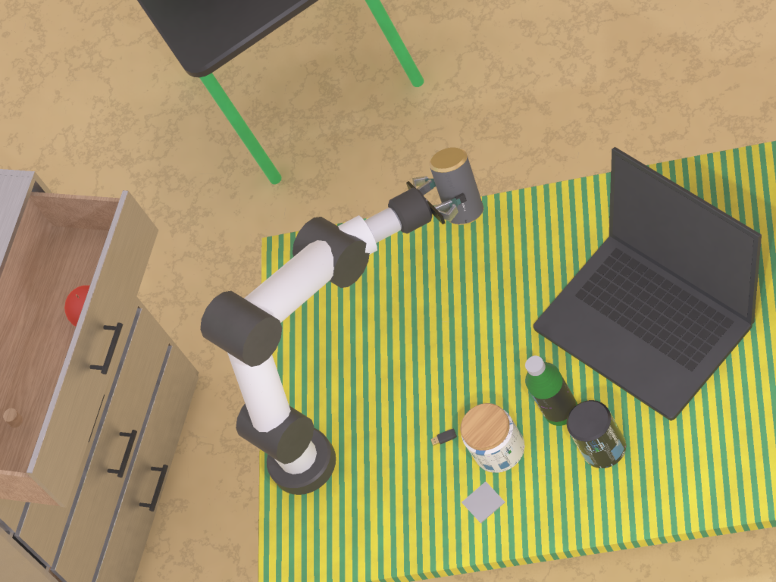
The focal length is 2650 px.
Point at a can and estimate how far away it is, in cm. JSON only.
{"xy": [457, 183], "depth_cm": 445.4}
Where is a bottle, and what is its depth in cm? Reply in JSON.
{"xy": [549, 390], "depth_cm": 430.8}
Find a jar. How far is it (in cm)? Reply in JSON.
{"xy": [492, 438], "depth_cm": 432.5}
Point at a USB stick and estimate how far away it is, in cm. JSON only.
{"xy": [444, 437], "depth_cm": 445.6}
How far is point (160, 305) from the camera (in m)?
5.779
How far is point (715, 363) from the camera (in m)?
4.358
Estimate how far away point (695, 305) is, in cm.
442.3
